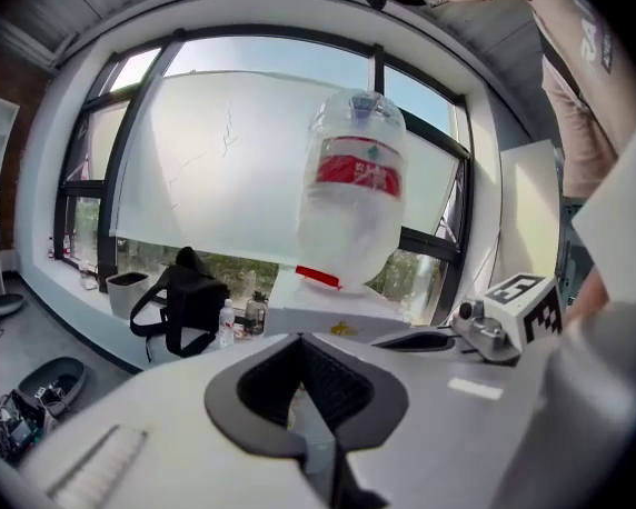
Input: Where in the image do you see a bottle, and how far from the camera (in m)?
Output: [355, 182], 0.300 metres
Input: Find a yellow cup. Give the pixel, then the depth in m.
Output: I don't see the yellow cup anywhere in the frame.
